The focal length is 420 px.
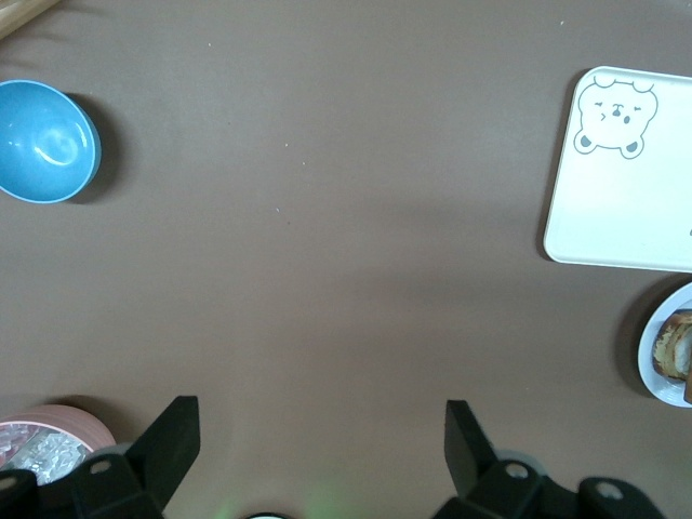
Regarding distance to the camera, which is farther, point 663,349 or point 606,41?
point 663,349

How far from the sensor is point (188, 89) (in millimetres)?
522

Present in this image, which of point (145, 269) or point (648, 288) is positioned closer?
point (145, 269)

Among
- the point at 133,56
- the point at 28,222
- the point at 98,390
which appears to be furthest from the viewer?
the point at 98,390

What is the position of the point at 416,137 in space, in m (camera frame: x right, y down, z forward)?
(0.090, -0.169, 0.560)

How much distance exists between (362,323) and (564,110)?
40.7cm

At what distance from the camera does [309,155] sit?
1.818 feet

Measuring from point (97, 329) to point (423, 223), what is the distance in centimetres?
48.2

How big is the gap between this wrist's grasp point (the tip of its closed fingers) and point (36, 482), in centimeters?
9.1

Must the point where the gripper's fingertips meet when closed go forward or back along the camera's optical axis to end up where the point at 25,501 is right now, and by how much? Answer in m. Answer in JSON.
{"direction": "back", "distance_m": 0.068}

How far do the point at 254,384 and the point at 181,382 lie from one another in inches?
4.22

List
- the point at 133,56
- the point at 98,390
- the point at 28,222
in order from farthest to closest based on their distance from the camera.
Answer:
the point at 98,390 > the point at 28,222 > the point at 133,56

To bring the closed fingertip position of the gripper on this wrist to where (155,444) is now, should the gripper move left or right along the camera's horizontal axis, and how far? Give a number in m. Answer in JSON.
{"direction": "left", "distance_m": 0.045}

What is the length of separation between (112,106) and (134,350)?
1.087ft

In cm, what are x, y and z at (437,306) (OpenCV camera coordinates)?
(13.0, 6.3, 62.1)

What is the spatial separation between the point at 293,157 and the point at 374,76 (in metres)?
0.147

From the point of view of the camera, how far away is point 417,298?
24.23 inches

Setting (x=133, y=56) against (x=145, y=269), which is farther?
(x=145, y=269)

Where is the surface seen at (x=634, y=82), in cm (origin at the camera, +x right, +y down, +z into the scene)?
(38.5, -24.6, 56.2)

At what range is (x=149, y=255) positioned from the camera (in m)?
0.568

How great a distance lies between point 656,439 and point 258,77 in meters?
0.857

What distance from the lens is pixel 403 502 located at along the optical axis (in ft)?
2.296

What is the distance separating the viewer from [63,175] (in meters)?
0.515

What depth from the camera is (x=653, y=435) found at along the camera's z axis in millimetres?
711

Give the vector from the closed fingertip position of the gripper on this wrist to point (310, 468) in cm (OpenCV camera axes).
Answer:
(-5.2, 26.6, 50.5)

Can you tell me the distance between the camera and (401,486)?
2.269 ft

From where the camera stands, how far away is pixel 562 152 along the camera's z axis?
1.897 ft
